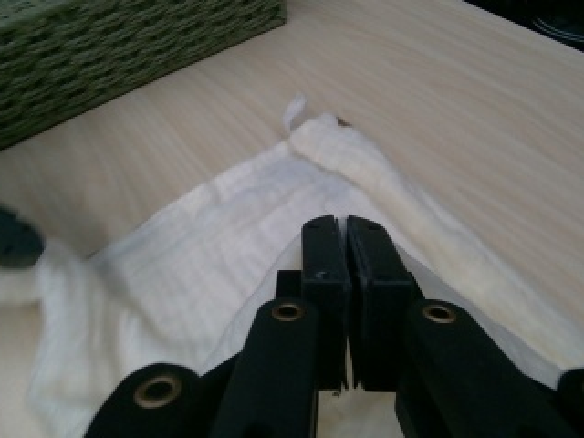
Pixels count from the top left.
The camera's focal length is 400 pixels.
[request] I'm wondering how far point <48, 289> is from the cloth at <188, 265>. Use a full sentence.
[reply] The cloth at <188, 265> and point <48, 289> are 0.067 meters apart.
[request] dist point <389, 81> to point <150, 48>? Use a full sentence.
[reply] The real-world distance between point <389, 81> and point <150, 48> is approximately 0.184 meters.
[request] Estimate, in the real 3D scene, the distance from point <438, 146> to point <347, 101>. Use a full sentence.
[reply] The real-world distance between point <438, 146> and point <347, 101> is approximately 0.075 meters.
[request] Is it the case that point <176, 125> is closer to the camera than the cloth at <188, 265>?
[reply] No.
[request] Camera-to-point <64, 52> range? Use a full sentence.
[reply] From where the picture was taken, point <64, 52> is about 0.271 meters away.
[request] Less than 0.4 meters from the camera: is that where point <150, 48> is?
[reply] Yes.
